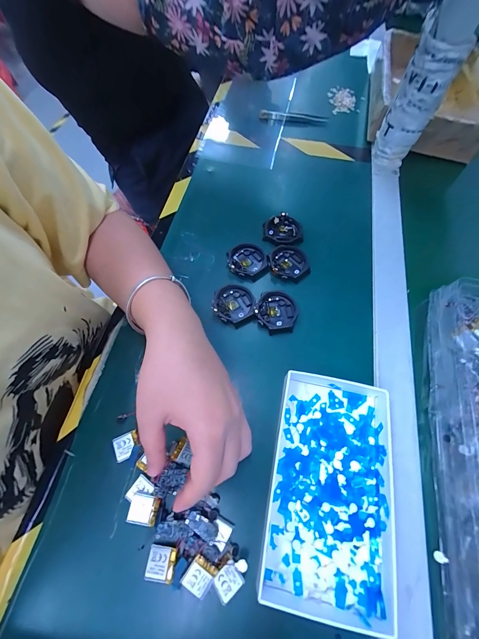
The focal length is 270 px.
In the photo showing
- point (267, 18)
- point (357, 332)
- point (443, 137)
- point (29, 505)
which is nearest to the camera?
point (29, 505)

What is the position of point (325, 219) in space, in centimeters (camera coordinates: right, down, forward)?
(16.9, -19.5, 53.0)

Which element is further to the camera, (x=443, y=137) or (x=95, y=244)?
(x=443, y=137)

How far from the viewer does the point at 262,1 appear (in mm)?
279

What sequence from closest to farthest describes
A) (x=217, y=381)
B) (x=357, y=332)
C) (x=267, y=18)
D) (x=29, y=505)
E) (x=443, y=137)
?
(x=217, y=381)
(x=29, y=505)
(x=267, y=18)
(x=443, y=137)
(x=357, y=332)

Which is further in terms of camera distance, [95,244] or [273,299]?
[273,299]

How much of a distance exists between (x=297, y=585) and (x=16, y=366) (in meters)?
0.28

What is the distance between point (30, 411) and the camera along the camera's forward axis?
0.23m

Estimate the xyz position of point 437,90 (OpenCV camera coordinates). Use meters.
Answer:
(0.252, -0.291, 0.345)

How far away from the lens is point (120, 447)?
255 millimetres

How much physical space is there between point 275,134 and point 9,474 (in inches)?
24.60

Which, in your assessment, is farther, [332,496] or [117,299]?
[117,299]

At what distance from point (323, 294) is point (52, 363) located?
54.1cm

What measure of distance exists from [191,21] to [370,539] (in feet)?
1.81

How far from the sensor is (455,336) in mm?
276

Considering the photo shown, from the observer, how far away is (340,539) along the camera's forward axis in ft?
0.74

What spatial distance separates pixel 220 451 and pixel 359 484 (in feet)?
0.48

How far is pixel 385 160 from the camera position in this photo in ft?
1.44

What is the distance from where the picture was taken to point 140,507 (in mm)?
231

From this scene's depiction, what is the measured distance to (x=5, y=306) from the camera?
18.7 cm

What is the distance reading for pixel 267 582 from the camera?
21.7 cm

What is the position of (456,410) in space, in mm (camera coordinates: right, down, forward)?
(201, 85, 251)

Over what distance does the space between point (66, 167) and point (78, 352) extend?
0.561 ft
